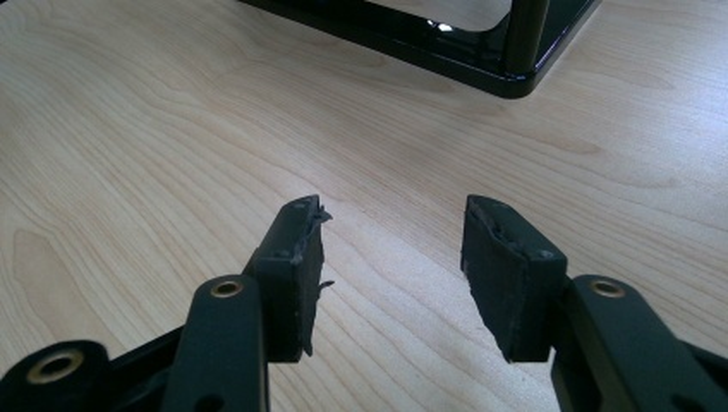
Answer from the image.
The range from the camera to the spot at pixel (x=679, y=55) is 20.3 cm.
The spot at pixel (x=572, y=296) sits 6.9 cm from the camera.
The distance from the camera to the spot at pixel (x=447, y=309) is 15.4 cm.
